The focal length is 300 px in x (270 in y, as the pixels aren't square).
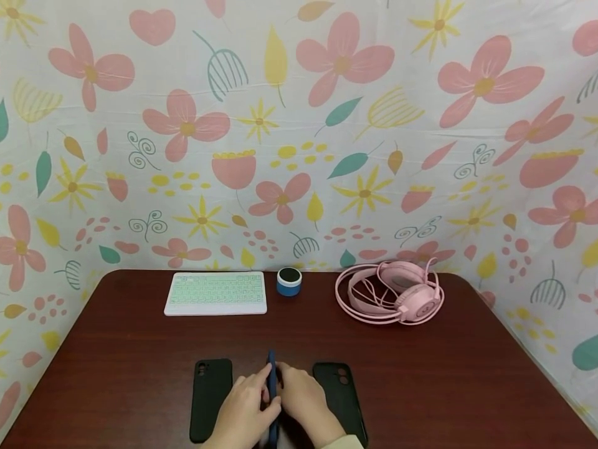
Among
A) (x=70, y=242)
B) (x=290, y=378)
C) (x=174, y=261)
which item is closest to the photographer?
(x=290, y=378)

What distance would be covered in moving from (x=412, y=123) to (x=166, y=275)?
0.705 metres

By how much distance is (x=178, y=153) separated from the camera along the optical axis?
536mm

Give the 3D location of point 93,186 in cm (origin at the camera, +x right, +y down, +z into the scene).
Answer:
(-45.3, -9.2, 59.3)

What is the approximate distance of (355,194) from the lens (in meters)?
0.655

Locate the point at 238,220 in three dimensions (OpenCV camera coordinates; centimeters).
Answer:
(-14.3, -1.0, 67.6)

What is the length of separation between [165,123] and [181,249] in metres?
0.365

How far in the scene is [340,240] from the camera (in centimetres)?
76.0

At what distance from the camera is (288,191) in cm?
63.7

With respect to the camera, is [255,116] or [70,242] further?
[70,242]

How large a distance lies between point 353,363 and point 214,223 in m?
0.442

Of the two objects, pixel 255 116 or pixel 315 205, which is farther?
pixel 315 205

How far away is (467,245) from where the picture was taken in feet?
2.728

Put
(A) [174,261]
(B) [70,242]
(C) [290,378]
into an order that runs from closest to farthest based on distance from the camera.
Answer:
(C) [290,378]
(B) [70,242]
(A) [174,261]

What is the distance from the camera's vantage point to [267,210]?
664 mm

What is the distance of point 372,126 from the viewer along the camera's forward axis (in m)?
0.554

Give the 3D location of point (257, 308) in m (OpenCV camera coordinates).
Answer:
(-0.103, 0.227, 0.714)

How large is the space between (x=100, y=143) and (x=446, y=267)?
0.928 metres

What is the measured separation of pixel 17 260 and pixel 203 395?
41.7 cm

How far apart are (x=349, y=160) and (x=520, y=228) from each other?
0.470 meters

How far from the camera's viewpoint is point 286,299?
77.4 cm

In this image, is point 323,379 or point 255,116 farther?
point 323,379

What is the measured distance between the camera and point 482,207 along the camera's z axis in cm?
74.1
